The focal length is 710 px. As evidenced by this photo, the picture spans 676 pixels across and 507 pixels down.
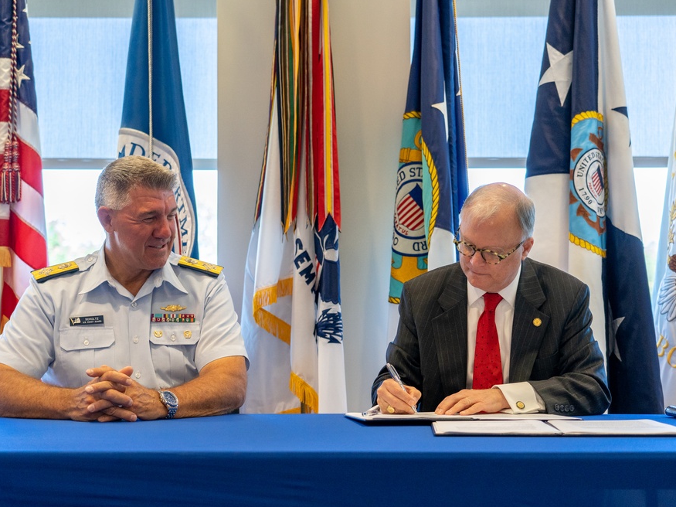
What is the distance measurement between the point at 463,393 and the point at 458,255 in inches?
52.9

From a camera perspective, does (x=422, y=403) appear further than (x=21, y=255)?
No

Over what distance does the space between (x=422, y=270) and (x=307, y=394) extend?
2.44 feet

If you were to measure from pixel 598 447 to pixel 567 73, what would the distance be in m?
2.19

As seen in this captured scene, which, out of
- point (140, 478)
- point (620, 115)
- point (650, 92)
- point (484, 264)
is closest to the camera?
point (140, 478)

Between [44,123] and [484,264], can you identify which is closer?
[484,264]

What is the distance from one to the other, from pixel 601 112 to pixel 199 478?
250 cm

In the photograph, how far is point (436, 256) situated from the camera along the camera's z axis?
10.00ft

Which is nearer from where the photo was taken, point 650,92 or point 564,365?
point 564,365

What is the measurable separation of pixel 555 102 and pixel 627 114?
0.31 meters

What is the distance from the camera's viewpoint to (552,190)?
3077mm

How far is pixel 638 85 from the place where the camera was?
369 cm

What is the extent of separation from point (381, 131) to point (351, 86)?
265 mm

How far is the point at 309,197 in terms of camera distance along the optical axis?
10.4 ft

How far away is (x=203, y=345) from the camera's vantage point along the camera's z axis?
2.20m

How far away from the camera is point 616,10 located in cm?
371

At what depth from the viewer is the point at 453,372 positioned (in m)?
2.14

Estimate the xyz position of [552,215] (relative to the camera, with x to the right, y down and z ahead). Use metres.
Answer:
(0.93, -0.16, 3.08)

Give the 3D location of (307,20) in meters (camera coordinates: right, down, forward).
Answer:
(-0.14, -1.03, 3.15)

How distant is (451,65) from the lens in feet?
10.5

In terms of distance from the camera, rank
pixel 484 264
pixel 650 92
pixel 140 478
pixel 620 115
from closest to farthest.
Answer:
pixel 140 478 < pixel 484 264 < pixel 620 115 < pixel 650 92

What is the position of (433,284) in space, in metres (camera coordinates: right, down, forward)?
(0.31, 0.10, 2.27)

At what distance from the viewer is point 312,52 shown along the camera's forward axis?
315 centimetres
